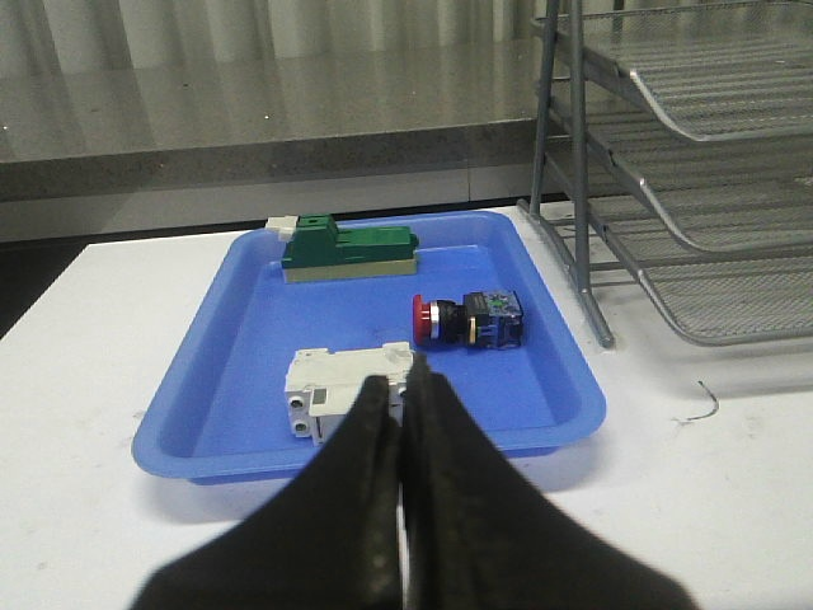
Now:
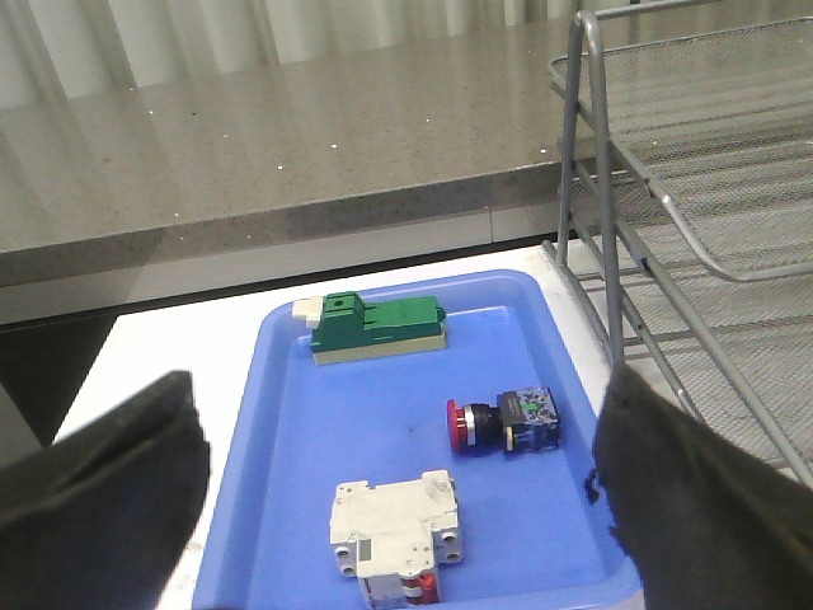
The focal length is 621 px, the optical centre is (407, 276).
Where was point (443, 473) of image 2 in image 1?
[405, 344]
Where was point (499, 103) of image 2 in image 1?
[484, 84]
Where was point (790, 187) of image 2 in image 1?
[751, 94]
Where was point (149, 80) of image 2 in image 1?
[145, 64]
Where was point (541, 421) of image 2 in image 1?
[505, 314]
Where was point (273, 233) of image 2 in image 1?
[254, 168]
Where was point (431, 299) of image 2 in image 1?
[404, 228]
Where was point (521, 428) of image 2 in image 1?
[485, 321]
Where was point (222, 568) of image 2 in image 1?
[171, 415]
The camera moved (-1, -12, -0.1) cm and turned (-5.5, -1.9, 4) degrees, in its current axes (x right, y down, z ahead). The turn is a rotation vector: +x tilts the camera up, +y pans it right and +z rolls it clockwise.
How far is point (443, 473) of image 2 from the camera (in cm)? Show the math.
Match in image 1: (405, 344)
Lens distortion: small
Without the rotation = (405, 344) rotated by (5.5, 1.9, -4) degrees = (428, 283)
Disparity in y = 283 - 473 = -190 px
Pixels from centre = 283 - 276 = 7 px
Depth = (focal length * move down - pixels from centre * move ahead) / disparity = (621 * (-12) - 7 * (-0.1)) / (-190) = (-7452 - (-0.7)) / (-190) = -7451.3 / (-190) = 39.2 cm
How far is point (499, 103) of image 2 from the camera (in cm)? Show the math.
Match in image 1: (484, 84)
Lens distortion: small
Without the rotation = (484, 84) rotated by (5.5, 1.9, -4) degrees = (492, 10)
Disparity in y = 10 - 103 = -93 px
Pixels from centre = 10 - 276 = -266 px
Depth = (focal length * move down - pixels from centre * move ahead) / disparity = (621 * (-12) - (-266) * (-0.1)) / (-93) = (-7452 - 26.6) / (-93) = -7478.6 / (-93) = 80.4 cm
